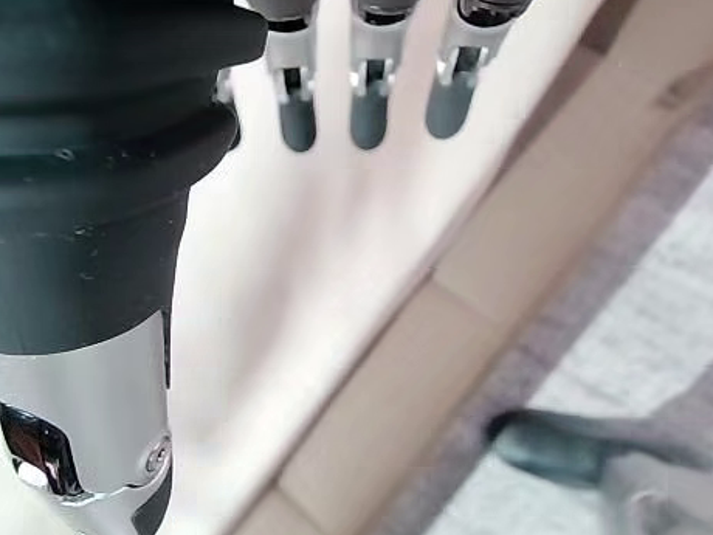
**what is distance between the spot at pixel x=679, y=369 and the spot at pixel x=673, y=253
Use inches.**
Roughly 5.2 inches.

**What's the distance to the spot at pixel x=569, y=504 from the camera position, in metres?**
About 0.565 metres from the camera.

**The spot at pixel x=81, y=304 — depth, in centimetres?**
Estimated at 5.5 centimetres.

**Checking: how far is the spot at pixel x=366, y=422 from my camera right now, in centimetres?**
It's roughly 38.4 centimetres from the lens.

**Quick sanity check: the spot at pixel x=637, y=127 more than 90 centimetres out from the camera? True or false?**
False.

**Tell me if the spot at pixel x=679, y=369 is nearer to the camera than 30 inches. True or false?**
True.

